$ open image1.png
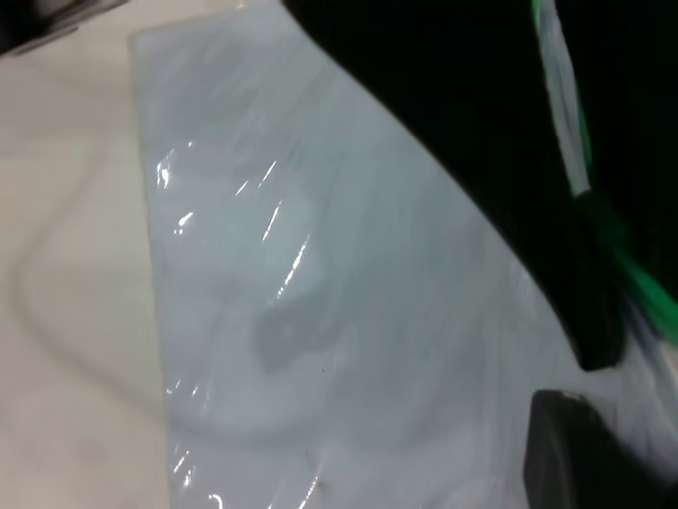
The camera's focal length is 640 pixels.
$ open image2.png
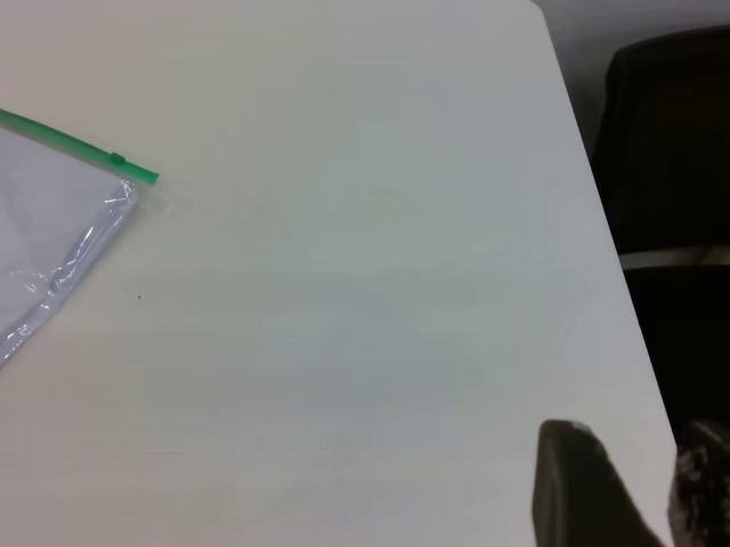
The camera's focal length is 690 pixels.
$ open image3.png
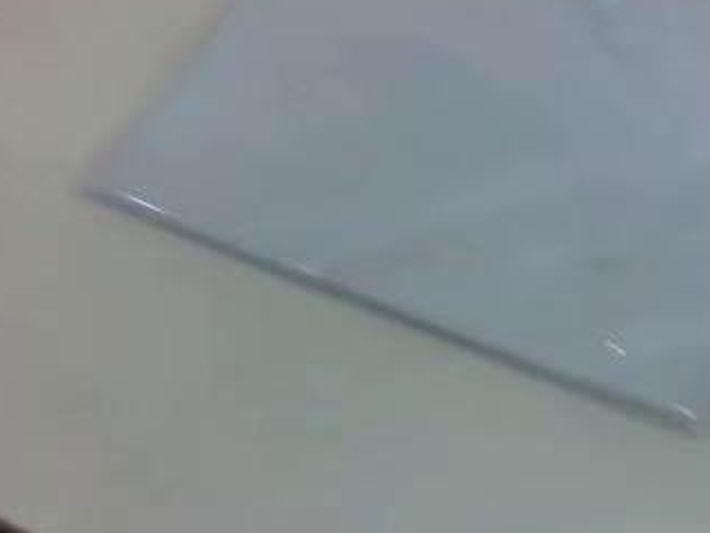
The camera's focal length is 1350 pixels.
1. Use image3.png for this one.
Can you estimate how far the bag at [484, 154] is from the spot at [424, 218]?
Straight-line distance, the spot at [424, 218] to the bag at [484, 154]: 0.044 meters.
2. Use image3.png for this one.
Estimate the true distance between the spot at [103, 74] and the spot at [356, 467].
As the crow flies, the spot at [103, 74] to the spot at [356, 467] is 0.249 meters.
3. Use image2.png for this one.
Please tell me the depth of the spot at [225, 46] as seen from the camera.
The camera sees the spot at [225, 46] at a depth of 0.665 meters.
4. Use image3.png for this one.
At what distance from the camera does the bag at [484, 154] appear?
The picture puts the bag at [484, 154] at a depth of 0.624 meters.
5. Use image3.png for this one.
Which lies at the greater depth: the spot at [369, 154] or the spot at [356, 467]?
When the spot at [369, 154] and the spot at [356, 467] are compared by camera distance, the farther is the spot at [369, 154].
